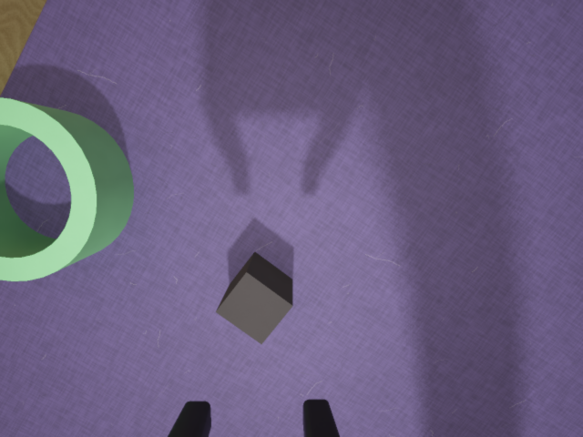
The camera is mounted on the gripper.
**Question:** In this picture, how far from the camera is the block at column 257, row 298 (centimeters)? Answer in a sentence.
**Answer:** From where the picture was taken, the block at column 257, row 298 is about 21.0 cm away.

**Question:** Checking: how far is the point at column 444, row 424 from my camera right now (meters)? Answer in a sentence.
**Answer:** The distance between the lens and the point at column 444, row 424 is 0.277 m.

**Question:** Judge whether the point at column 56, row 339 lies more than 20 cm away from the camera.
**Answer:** yes

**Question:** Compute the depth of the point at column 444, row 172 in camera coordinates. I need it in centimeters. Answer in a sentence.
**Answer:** The distance from the camera to the point at column 444, row 172 is 24.5 cm.

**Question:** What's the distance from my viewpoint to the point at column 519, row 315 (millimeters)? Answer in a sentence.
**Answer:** The camera sees the point at column 519, row 315 at a depth of 262 mm.

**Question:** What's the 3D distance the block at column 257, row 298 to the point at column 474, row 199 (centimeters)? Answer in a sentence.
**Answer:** distance from the block at column 257, row 298 to the point at column 474, row 199 is roughly 16.5 cm

